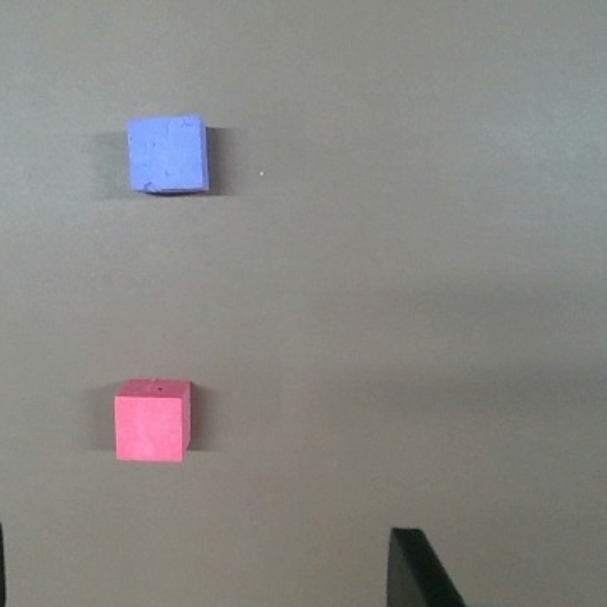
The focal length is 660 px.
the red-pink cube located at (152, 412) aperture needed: 6.6 centimetres
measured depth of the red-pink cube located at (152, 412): 57.7 centimetres
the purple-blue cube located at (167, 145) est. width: 6.5 centimetres
